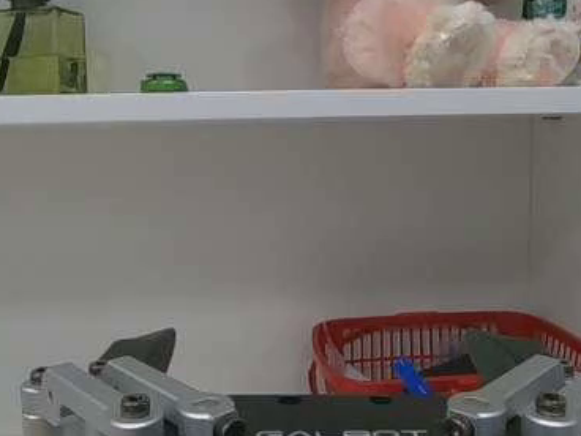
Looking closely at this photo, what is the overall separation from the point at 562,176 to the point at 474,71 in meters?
0.231

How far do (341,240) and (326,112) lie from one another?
0.275 metres

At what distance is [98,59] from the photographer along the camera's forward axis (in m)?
0.628

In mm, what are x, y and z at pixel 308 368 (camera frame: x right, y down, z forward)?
(20, 165, 689)

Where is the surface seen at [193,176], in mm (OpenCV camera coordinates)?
(-101, -44, 649)

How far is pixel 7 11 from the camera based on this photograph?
55.9 cm

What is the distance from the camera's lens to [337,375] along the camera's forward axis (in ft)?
1.726

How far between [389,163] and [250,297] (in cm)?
20.7

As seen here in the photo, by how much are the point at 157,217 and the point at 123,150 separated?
0.251ft

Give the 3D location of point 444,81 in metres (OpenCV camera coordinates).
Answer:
(0.108, -0.096, 0.434)

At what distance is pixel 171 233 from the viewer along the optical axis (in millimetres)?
656

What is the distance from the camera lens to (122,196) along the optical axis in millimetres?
646

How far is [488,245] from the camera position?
69.0 cm

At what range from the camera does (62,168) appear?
2.090 ft

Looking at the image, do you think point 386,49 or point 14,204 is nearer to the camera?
point 386,49

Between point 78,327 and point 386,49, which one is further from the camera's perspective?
point 78,327

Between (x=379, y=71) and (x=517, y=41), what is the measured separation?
0.359ft

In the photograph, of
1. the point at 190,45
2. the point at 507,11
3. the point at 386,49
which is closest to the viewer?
the point at 386,49

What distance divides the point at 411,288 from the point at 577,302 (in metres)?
0.167

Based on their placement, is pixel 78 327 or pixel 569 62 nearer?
pixel 569 62

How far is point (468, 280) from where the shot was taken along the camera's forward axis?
693 millimetres

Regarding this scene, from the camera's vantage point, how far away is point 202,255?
662 mm

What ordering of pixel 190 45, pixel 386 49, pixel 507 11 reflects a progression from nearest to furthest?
pixel 386 49 < pixel 507 11 < pixel 190 45
